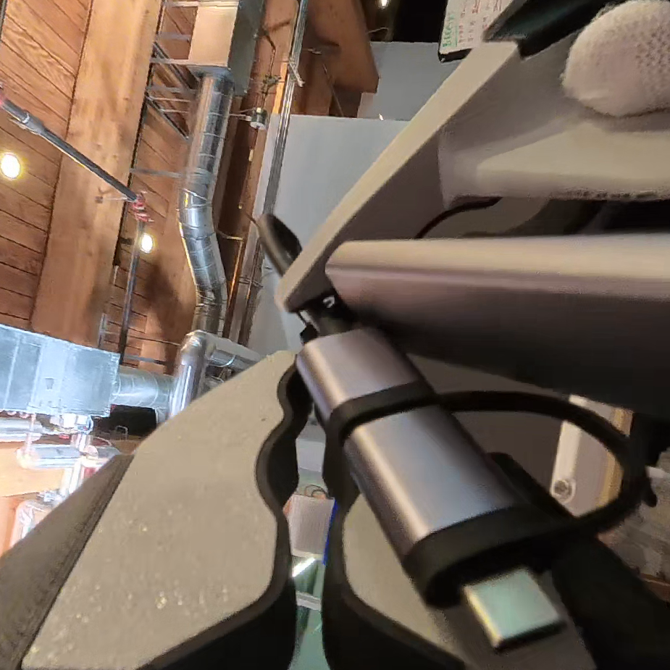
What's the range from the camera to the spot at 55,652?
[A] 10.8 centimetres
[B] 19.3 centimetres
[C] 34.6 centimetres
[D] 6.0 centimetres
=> [D]
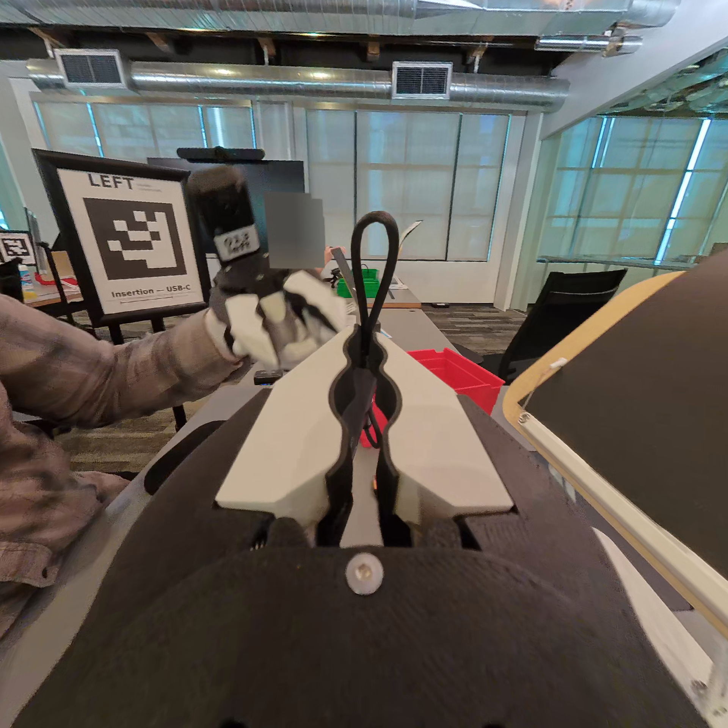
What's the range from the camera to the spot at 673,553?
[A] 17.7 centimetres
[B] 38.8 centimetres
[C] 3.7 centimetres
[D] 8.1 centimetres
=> [A]
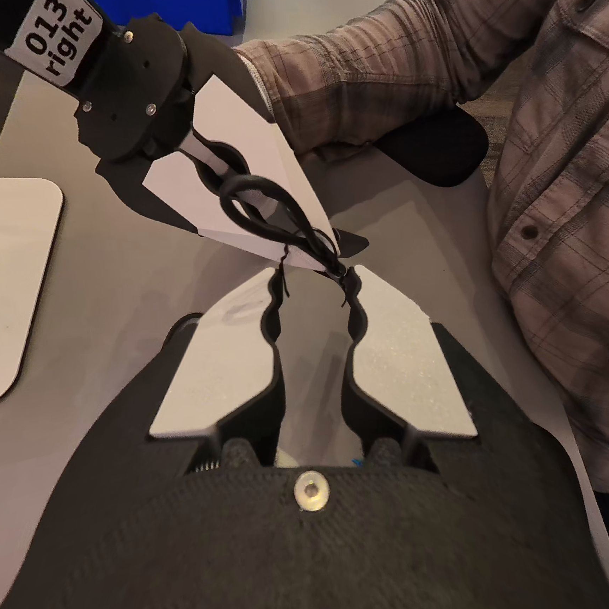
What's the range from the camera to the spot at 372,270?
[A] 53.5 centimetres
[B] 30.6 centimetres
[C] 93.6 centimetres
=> [B]
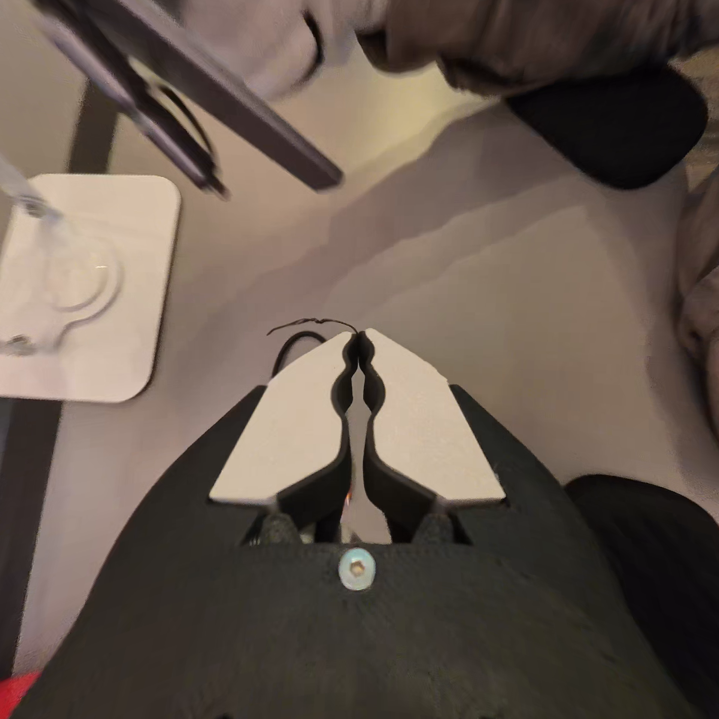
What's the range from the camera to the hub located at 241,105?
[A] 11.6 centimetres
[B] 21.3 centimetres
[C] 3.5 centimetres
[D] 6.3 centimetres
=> [A]
